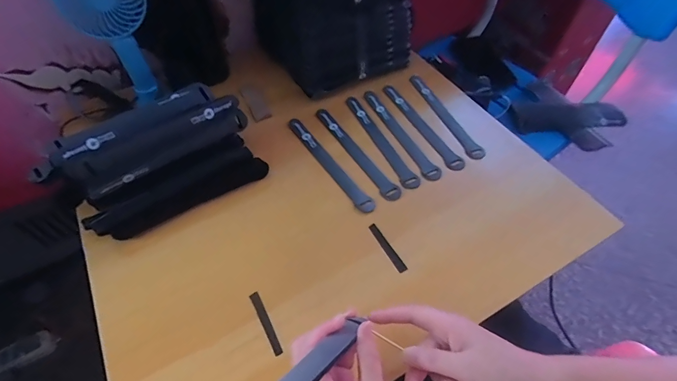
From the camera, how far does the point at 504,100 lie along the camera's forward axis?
2.548 ft

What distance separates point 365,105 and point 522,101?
16.17 inches

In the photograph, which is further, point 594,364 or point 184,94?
point 184,94

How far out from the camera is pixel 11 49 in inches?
22.02

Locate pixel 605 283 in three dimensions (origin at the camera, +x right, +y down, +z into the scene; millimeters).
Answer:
(815, 285, 1112)

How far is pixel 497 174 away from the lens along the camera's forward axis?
0.56 meters

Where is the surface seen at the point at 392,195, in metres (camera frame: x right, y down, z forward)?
(0.073, 0.007, 0.490)

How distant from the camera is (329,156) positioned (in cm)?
53.3

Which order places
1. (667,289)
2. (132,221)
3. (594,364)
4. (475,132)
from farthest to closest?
1. (667,289)
2. (475,132)
3. (132,221)
4. (594,364)

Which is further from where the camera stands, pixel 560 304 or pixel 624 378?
pixel 560 304

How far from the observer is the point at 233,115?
1.640 ft

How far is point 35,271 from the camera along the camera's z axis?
886mm

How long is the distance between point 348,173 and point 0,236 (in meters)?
0.86

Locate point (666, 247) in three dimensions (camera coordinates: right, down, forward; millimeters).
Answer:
(1234, 215, 1369)

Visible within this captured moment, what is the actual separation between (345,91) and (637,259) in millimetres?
1233

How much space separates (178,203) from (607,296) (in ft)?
4.01

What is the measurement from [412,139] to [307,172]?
0.17 meters

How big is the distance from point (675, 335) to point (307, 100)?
1302 mm

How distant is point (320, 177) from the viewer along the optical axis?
504mm

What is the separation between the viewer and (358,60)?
0.63m

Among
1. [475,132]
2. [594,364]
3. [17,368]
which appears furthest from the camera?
[17,368]

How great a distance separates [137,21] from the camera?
546 millimetres

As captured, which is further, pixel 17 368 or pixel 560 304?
pixel 560 304
